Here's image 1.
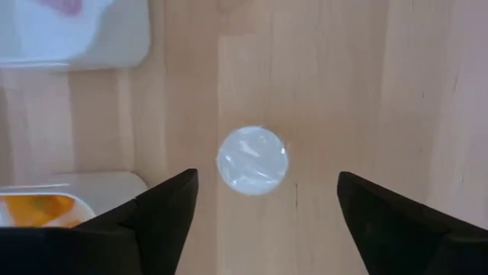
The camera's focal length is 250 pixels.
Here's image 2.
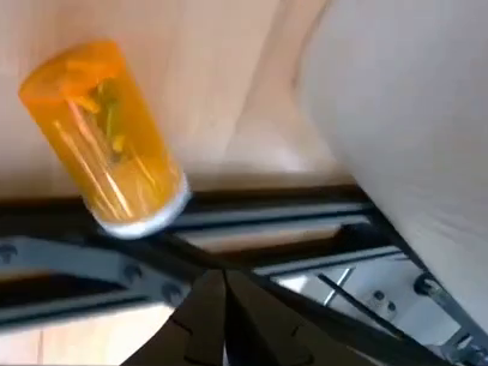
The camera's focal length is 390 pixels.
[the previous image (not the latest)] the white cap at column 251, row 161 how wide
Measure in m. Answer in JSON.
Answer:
{"value_m": 0.044}
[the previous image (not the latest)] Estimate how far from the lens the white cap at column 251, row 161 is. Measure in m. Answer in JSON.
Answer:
{"value_m": 0.156}
